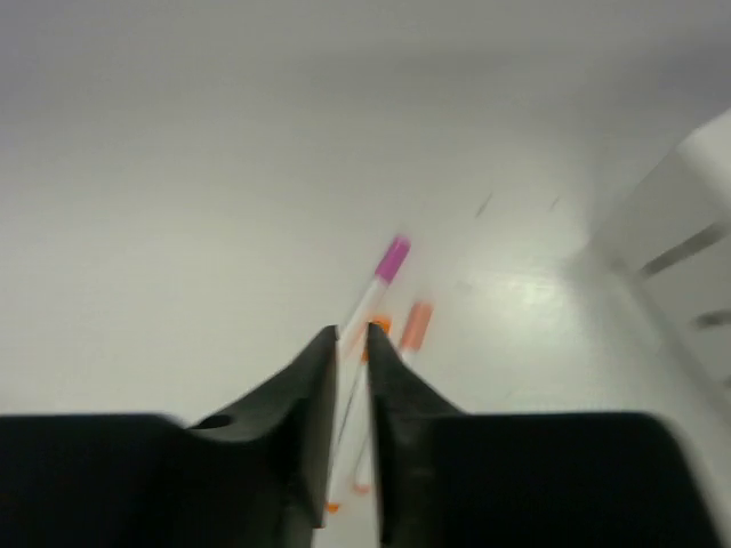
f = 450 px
**Question:** From this vantage point, how far off is point (243, 417)?
**Answer:** 77mm

**Question:** What's nearer the camera in this picture, point (63, 16) or point (298, 47)?
**Answer:** Point (298, 47)

**Question:** What is the direct line distance between point (243, 417) and point (549, 329)?
**Answer:** 234mm

**Question:** Estimate how far from the lens point (137, 233) is.
**Answer:** 358mm

**Question:** How far is point (549, 329) from me, looking through this camera?
**Answer:** 271mm

**Question:** Can you tell me whether point (546, 279) or point (395, 110) is closer to the camera?
**Answer:** Point (546, 279)

